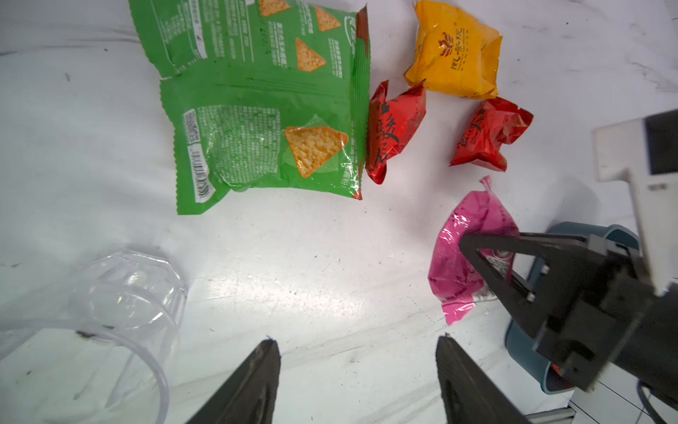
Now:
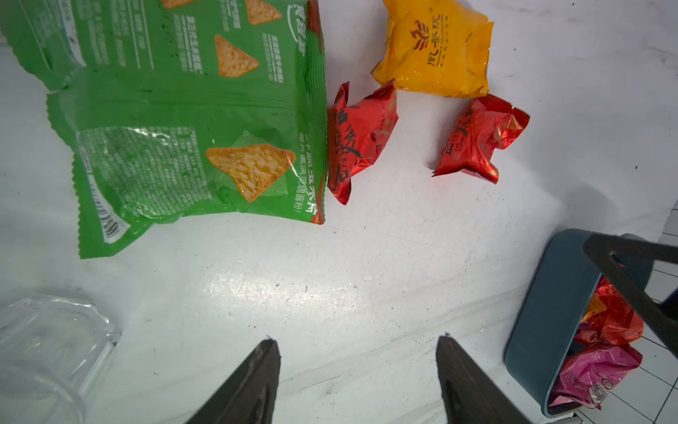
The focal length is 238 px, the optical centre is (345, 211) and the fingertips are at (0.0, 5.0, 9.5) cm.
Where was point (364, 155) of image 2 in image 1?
[400, 141]
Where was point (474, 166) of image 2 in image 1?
[486, 157]
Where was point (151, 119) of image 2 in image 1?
[250, 101]
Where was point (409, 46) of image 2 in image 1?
[436, 53]
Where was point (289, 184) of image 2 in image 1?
[340, 162]
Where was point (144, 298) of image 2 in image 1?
[208, 260]
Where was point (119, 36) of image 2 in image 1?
[231, 36]
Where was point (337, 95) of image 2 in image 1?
[376, 92]
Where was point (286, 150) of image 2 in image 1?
[342, 133]
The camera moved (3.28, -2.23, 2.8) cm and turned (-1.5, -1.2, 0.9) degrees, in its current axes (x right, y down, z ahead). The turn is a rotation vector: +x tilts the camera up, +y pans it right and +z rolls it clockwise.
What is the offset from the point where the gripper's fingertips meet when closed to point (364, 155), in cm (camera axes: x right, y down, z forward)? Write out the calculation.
In image 1: (400, 141)
Lens distortion: small
Corrected for the turn = (400, 141) rotated by (1.5, 1.2, -0.9) degrees = (405, 133)
Disparity in x = 405 - 364 = 41 px
Pixels from centre = 405 - 345 = 60 px
Depth = (focal length * move right - pixels from centre * move ahead) / disparity = (238 * 3.28 - 60 * 2.8) / 41 = (780.64 - 168) / 41 = 612.64 / 41 = 14.9 cm
Right of the camera: about 1.1 cm
Down from the camera: about -3.3 cm
From the fingertips = (right, down, depth) - fingertips = (1.1, -3.3, 14.9) - (0.0, 5.0, 9.5) = (1.1, -8.3, 5.4) cm
Between the fingers? no
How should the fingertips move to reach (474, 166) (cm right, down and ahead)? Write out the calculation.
In image 1: (486, 157)
Lens distortion: small
Corrected for the turn = (486, 157) rotated by (1.5, 1.2, -0.9) degrees = (493, 147)
Disparity in x = 493 - 474 = 19 px
Pixels from centre = 493 - 345 = 148 px
Depth = (focal length * move right - pixels from centre * move ahead) / disparity = (238 * 3.28 - 148 * 2.8) / 19 = (780.64 - 414.4) / 19 = 366.24 / 19 = 19.3 cm
Right of the camera: about 10.4 cm
Down from the camera: about -3.4 cm
From the fingertips = (right, down, depth) - fingertips = (10.4, -3.4, 19.3) - (0.0, 5.0, 9.5) = (10.4, -8.4, 9.8) cm
Between the fingers? no
